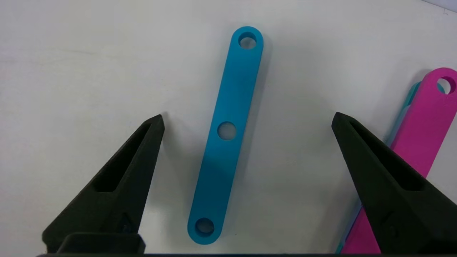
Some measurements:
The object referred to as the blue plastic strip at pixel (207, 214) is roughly 4.7 in long.
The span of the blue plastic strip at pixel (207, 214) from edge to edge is 0.7 in.
